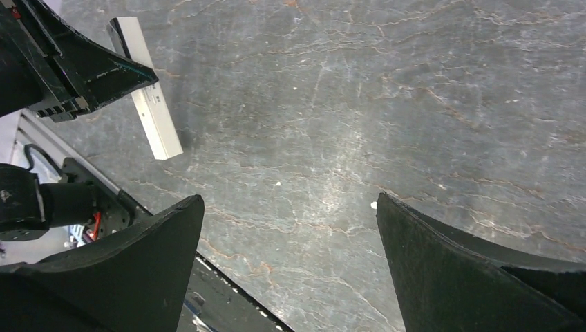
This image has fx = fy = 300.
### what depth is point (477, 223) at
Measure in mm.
222

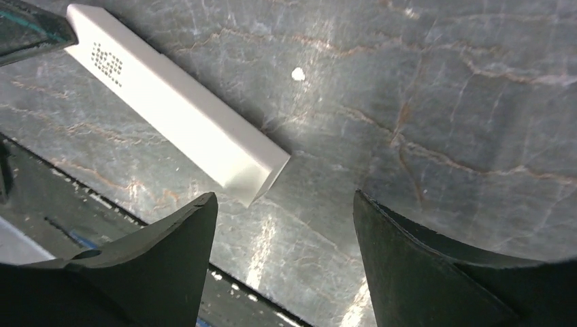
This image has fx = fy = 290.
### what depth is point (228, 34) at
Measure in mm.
156

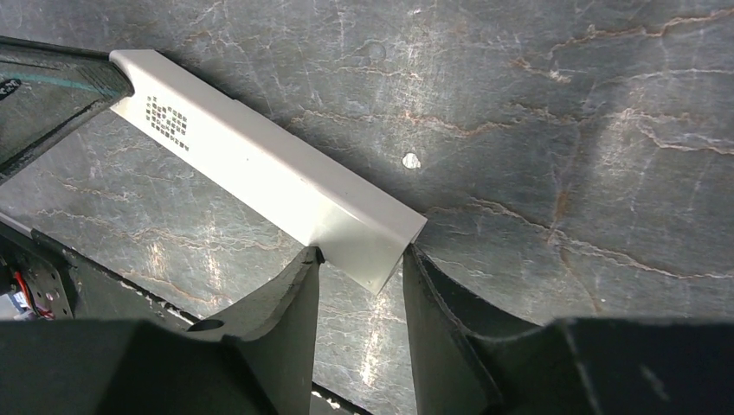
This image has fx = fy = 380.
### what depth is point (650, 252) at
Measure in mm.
117

